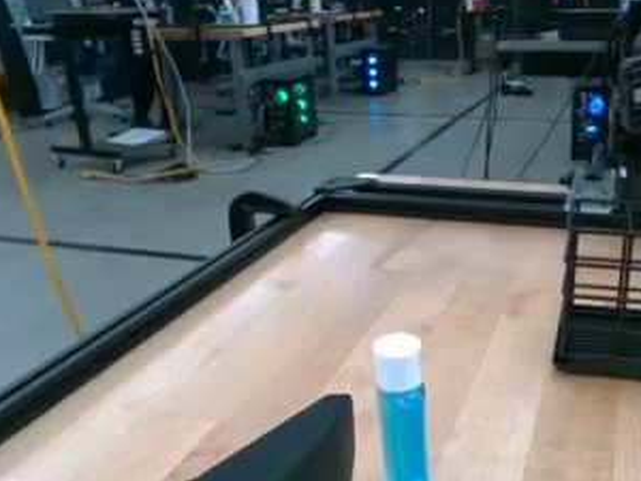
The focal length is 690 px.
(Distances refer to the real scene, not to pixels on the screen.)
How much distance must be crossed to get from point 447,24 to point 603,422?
5861 millimetres

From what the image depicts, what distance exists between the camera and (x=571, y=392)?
0.423 meters

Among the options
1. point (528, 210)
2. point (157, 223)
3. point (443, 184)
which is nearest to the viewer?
point (528, 210)

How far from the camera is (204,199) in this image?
4046 mm

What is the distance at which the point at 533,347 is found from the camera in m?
0.484

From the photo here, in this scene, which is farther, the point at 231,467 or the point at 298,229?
the point at 298,229

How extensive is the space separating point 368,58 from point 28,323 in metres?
4.125

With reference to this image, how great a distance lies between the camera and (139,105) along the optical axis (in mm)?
5227

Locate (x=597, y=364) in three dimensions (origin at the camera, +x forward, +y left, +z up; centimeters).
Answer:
(43.6, -18.4, -8.2)

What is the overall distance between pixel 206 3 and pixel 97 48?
82.3 cm

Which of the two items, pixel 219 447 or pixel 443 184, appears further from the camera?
pixel 443 184

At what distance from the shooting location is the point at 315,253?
2.298 ft

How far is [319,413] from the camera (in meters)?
0.097

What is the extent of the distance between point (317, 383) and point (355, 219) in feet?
1.171

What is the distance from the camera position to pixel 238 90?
16.695 feet

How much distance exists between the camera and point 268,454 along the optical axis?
83 millimetres

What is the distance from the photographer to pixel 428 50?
596.7 centimetres

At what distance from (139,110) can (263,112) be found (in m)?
0.851

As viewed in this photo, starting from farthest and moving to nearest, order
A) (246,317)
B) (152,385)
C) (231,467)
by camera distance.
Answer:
(246,317)
(152,385)
(231,467)

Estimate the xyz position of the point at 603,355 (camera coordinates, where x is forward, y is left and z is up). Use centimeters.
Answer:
(43.3, -18.8, -7.6)

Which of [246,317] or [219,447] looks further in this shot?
[246,317]

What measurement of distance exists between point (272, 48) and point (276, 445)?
5.782 meters

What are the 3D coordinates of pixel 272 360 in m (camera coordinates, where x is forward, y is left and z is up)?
(0.500, 0.033, -0.085)
